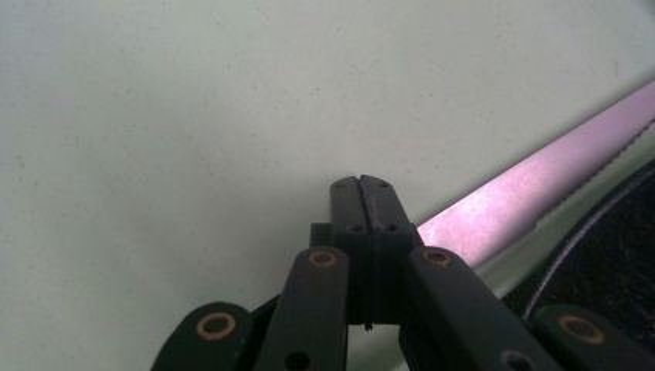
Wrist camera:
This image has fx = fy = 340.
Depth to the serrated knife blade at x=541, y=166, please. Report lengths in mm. roughly 109 millimetres
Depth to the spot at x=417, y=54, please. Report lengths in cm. roughly 11.5 centimetres
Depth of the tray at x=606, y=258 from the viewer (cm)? roughly 8.0 centimetres
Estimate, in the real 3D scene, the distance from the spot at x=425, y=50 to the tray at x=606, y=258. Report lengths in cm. roughly 8.0 centimetres
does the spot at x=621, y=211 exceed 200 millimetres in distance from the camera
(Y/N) N
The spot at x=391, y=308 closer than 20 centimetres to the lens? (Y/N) Y
